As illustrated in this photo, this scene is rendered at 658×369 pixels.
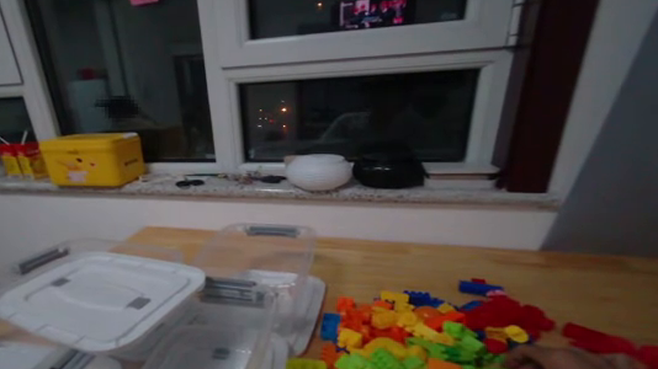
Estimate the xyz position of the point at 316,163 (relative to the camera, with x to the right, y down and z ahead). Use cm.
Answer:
(-3.1, -5.8, 85.0)

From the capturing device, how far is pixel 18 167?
96.3 cm

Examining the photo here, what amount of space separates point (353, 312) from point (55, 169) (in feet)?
2.714

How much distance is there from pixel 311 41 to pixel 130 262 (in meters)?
0.695

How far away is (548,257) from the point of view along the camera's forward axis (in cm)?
85.3

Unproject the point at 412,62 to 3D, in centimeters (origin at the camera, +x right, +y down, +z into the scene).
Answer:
(16.2, -34.0, 90.4)

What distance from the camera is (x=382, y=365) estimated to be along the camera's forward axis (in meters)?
0.443

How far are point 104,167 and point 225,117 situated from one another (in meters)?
0.337

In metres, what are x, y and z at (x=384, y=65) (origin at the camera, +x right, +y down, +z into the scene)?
(0.108, -0.341, 0.916)

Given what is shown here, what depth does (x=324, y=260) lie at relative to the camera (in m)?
0.791

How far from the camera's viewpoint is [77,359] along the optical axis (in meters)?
0.311

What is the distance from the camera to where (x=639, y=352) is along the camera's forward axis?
55.0cm

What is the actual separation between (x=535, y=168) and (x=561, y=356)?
19.28 inches

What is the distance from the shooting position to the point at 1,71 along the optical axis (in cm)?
92.9

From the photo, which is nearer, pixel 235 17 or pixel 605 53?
pixel 605 53

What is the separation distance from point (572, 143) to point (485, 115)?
7.34 inches

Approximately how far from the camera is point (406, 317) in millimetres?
535

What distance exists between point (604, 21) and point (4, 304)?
3.235 ft

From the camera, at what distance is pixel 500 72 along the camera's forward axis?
87.1 cm
